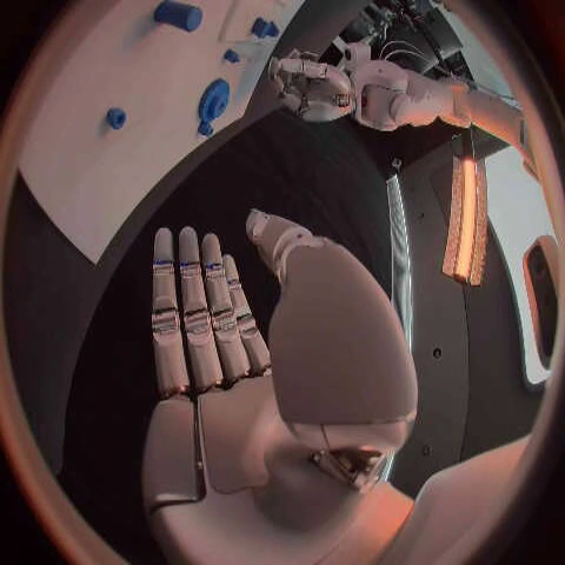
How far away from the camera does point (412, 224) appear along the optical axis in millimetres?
1650

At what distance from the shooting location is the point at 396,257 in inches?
70.33

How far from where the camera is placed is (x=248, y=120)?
36.9 cm

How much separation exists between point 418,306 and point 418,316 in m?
0.09

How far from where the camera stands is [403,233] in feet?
5.81

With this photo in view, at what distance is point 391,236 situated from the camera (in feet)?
6.43

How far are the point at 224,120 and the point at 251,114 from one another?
16.5 cm

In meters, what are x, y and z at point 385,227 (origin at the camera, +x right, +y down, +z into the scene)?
(1.484, -0.609, 1.854)

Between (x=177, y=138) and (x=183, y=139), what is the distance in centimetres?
1.5

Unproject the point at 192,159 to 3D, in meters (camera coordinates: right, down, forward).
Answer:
(-0.182, -0.209, 0.269)

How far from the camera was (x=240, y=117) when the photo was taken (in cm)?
29.6

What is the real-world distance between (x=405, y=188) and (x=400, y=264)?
1133mm

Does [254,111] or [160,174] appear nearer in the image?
[160,174]

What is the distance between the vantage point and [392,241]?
1914mm

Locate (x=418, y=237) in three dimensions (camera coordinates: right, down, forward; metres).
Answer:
(1.791, -0.466, 1.526)

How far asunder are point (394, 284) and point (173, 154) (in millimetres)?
2213

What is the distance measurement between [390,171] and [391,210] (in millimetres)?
750

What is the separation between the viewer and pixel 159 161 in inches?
6.44

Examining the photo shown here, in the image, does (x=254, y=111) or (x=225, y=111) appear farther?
(x=254, y=111)

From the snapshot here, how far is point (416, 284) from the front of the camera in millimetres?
1403
